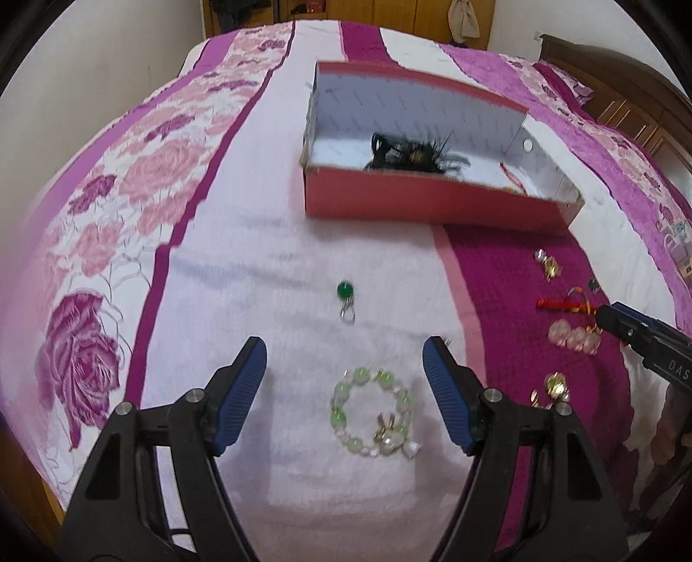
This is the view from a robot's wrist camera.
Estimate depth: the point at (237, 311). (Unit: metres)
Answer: 0.146 metres
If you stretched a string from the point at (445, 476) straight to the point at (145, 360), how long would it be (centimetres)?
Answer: 18.4 centimetres
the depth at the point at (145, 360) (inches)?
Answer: 4.9 inches
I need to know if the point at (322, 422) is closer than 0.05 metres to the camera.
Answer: no
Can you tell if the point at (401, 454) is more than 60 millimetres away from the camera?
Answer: yes
